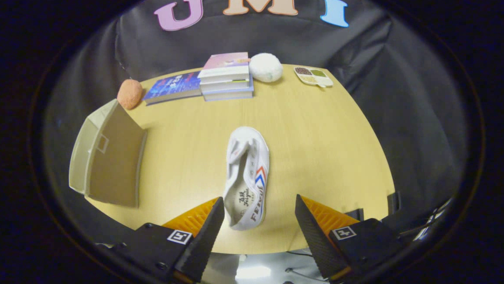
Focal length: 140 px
For the white shoe, the width is 75 mm.
The estimated distance from the white shoe at (246, 178) to the table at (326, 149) is 227 mm.
